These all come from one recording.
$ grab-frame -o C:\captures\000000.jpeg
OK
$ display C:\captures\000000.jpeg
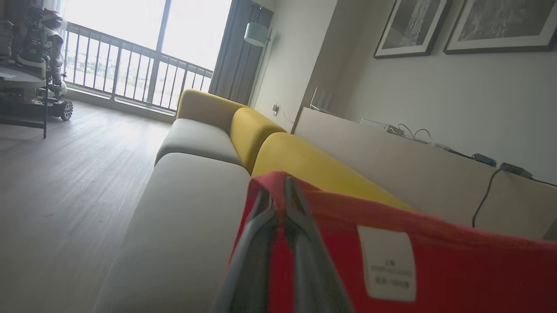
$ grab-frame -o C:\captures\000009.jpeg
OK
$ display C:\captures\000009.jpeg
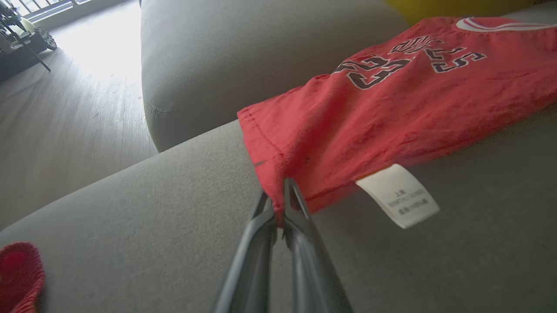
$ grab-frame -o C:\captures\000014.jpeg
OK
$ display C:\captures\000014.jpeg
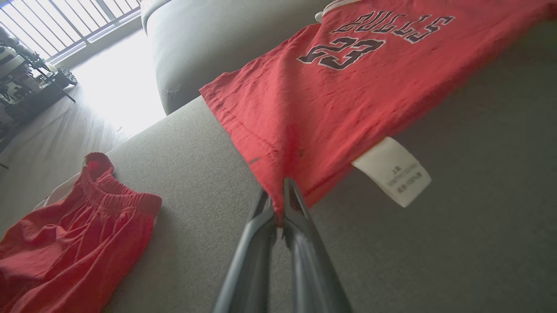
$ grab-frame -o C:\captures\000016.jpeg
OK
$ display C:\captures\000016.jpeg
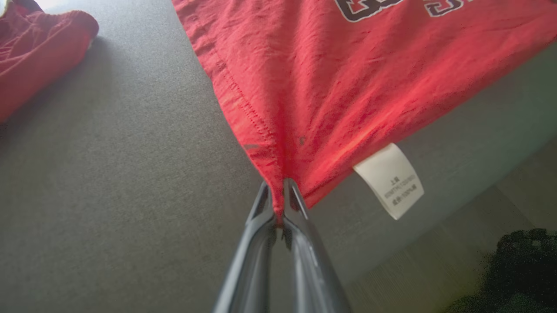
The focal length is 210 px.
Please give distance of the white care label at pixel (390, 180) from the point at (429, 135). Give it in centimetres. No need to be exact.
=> ~10 centimeters
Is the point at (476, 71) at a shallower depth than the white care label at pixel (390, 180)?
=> No
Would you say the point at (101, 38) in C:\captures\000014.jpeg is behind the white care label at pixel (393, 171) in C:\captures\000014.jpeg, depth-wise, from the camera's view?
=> Yes
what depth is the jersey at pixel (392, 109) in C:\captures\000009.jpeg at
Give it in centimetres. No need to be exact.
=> It's roughly 17 centimeters from the lens.
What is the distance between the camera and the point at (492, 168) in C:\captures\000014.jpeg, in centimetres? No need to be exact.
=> Roughly 15 centimeters.
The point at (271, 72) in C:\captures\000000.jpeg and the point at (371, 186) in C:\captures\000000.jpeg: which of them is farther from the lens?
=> The point at (271, 72) in C:\captures\000000.jpeg, by depth.
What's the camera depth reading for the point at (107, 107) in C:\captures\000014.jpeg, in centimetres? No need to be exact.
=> Roughly 145 centimeters.
